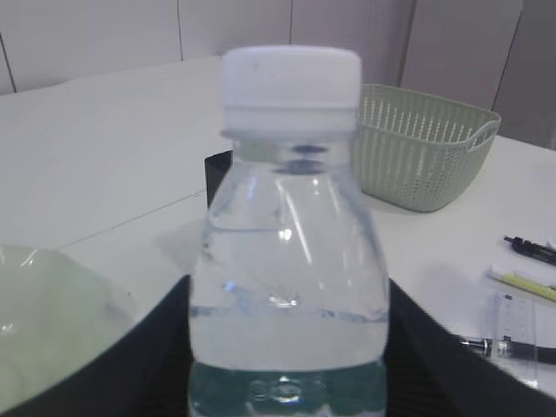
viewer distance to the spot at pixel 400,36:
179.3 cm
the spot at pixel 406,111 ↔ the spot at pixel 275,23 distance:
77.5 cm
range to the bottle at pixel 288,261:
9.2 cm
the spot at pixel 420,179 depth from viewpoint:
47.0 cm
farther from lens, the spot at pixel 384,26 or the spot at pixel 70,340:
The spot at pixel 384,26
the spot at pixel 406,111 distance from viewpoint:
61.1 cm
